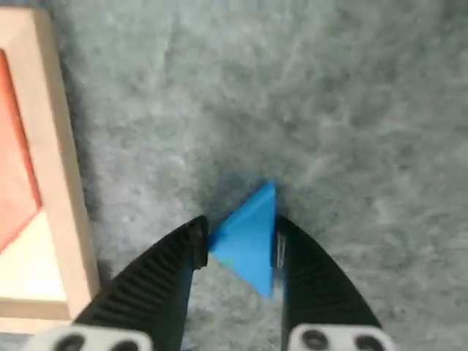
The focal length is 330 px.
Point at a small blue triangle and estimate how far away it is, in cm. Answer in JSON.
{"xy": [248, 242], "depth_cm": 11.2}
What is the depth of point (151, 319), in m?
0.081
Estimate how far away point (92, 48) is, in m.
0.094
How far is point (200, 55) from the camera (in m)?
0.093
